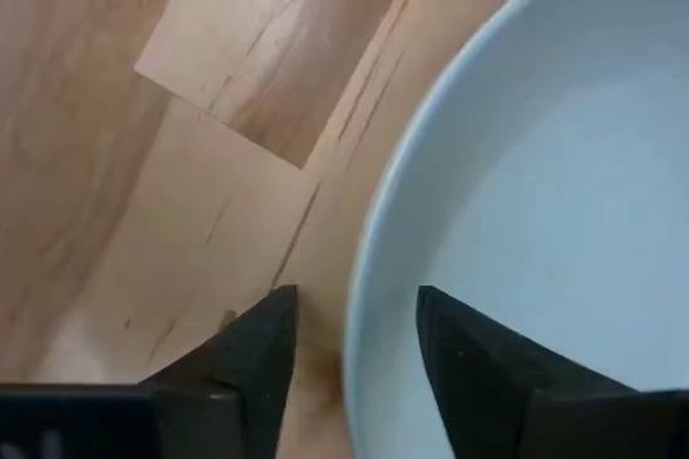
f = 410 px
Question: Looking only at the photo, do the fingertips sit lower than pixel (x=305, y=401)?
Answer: no

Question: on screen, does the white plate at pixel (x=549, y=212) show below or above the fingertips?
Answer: above

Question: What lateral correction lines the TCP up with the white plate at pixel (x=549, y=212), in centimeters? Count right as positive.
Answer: 5.3

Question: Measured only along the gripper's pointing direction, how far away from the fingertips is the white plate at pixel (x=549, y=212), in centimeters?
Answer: 1.5

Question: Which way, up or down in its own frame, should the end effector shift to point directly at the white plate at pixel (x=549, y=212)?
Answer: up

